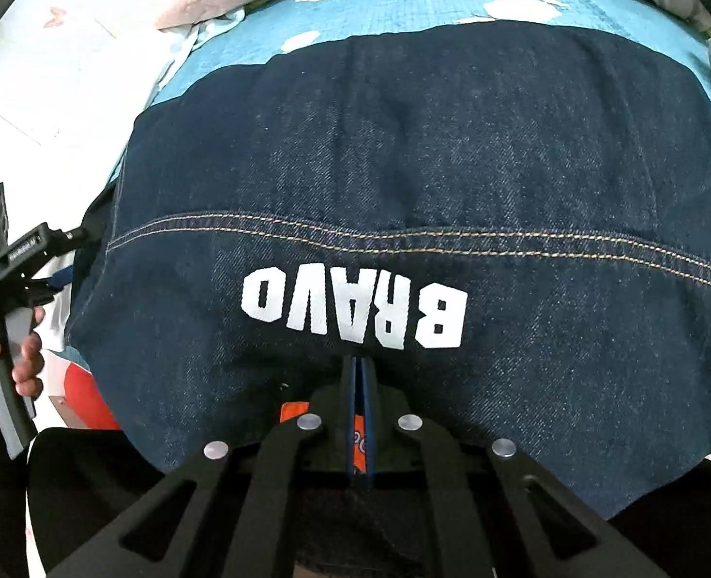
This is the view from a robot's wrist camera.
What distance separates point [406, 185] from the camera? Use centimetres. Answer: 10.8 cm
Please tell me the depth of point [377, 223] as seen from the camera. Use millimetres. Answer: 109 mm
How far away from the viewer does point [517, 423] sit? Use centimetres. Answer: 8.0 cm
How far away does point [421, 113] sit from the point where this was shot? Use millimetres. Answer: 111 mm
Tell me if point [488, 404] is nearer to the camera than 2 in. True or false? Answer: false
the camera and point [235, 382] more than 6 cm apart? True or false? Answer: true
